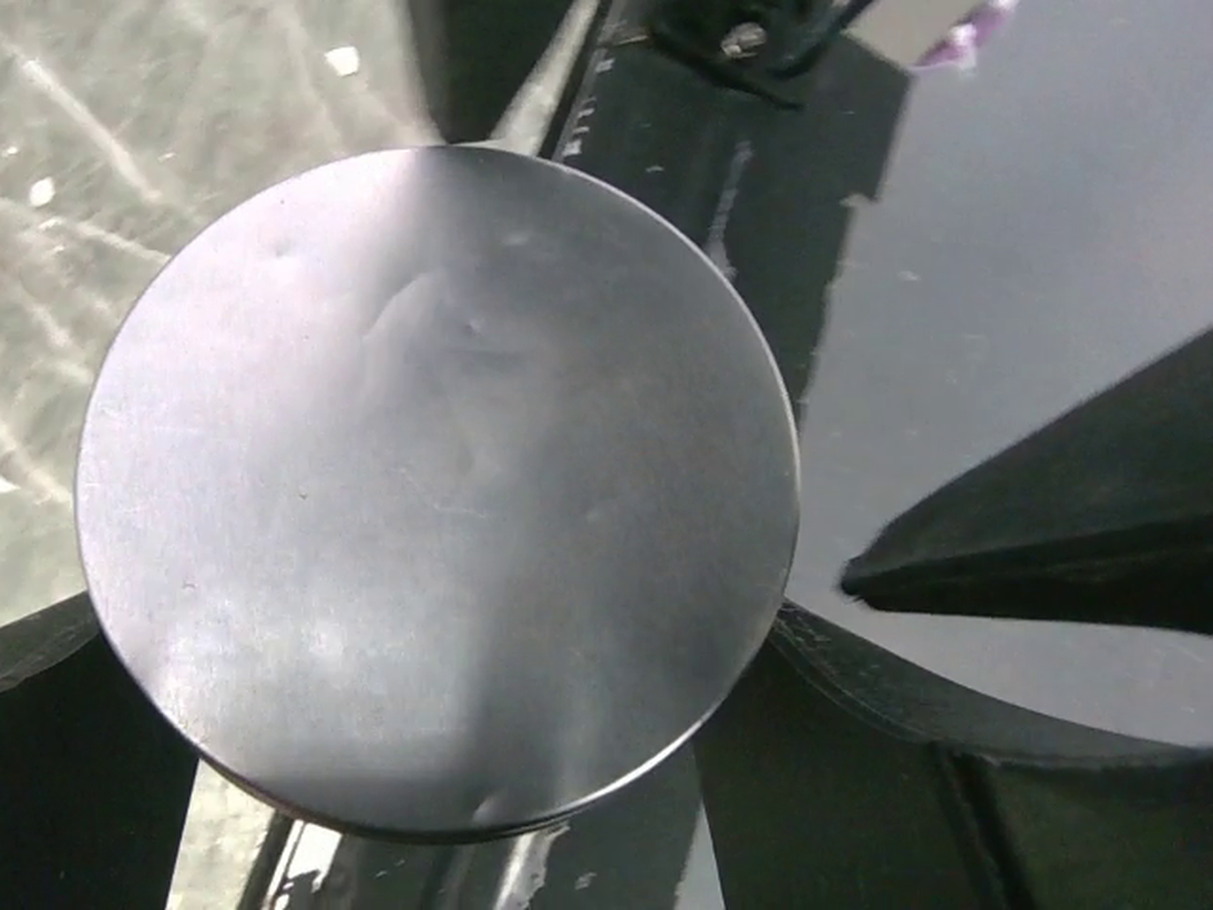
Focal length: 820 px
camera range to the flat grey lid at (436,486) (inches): 3
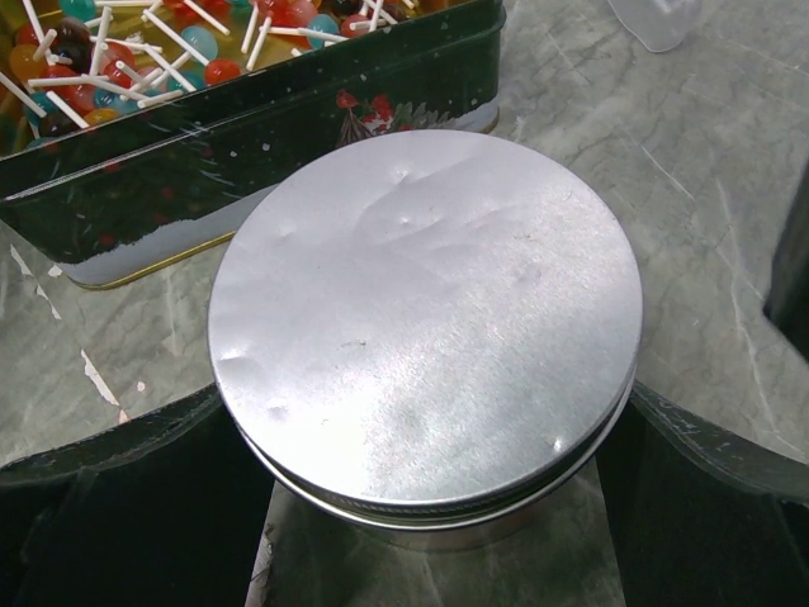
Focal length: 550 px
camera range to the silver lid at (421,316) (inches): 4
